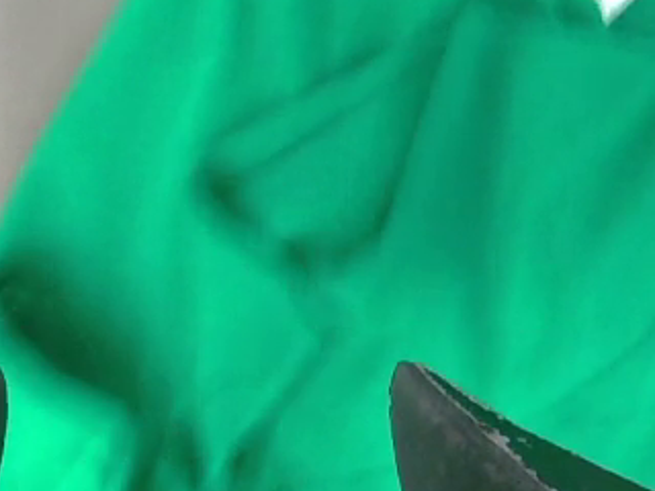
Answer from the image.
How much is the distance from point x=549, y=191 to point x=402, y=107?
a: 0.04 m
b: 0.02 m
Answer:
a
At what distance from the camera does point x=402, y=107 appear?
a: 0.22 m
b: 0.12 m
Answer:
a
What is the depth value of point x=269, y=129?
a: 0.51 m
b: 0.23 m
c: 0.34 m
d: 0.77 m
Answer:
b
